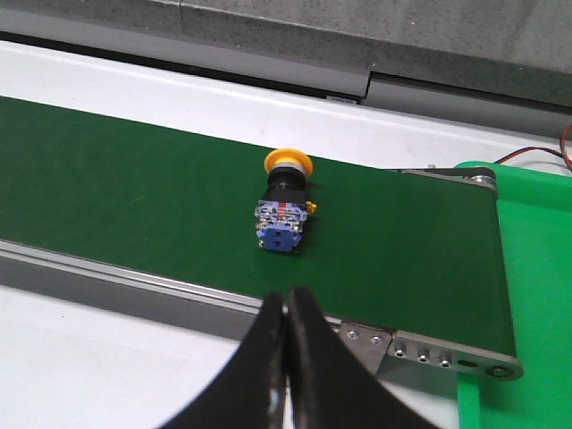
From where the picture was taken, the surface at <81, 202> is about 13.2 inches away.
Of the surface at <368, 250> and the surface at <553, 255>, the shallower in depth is the surface at <368, 250>.
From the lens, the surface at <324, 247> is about 12.7 inches away.
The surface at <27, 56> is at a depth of 22.9 inches.
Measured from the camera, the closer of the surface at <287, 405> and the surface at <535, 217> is the surface at <287, 405>.
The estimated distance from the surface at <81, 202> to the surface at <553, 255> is 16.3 inches.
